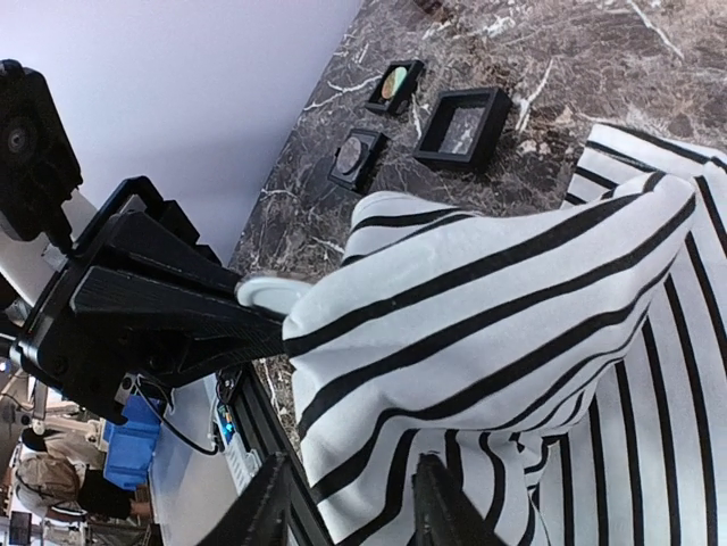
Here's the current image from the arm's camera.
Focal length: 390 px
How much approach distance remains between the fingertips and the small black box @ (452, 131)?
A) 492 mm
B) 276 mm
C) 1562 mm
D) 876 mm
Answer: B)
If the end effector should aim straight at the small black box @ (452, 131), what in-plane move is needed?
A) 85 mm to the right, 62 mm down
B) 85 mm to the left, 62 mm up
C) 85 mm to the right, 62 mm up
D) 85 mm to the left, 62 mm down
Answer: C)
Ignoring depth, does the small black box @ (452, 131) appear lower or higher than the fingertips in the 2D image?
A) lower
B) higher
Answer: B)
